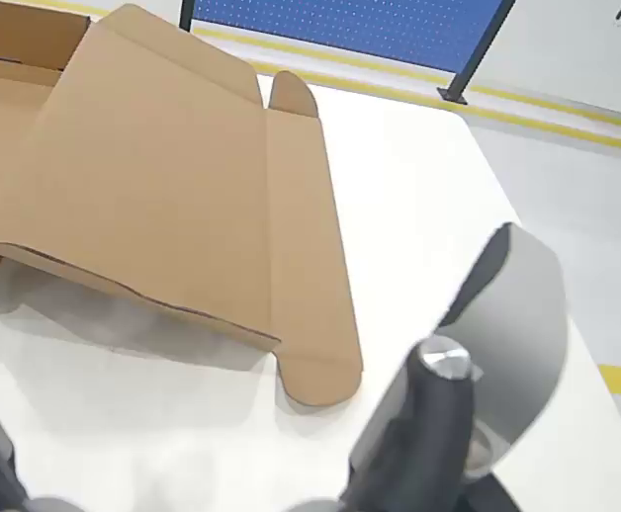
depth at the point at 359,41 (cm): 243
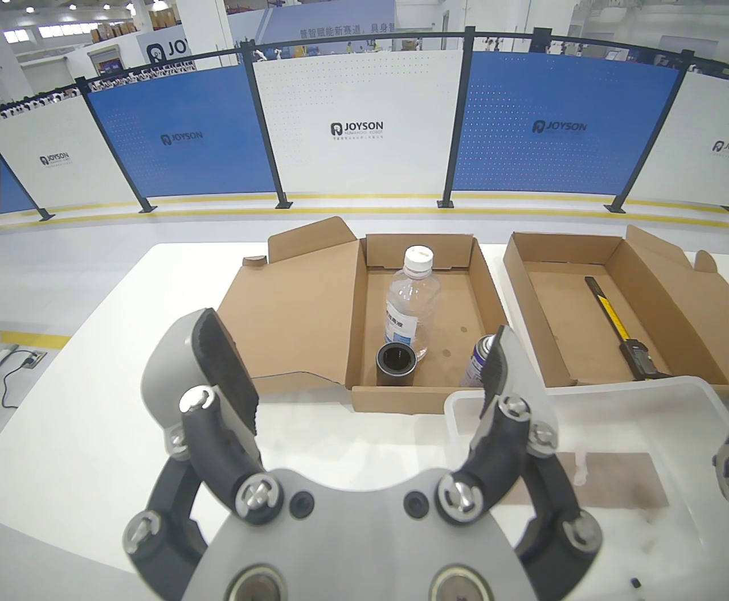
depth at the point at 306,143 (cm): 216
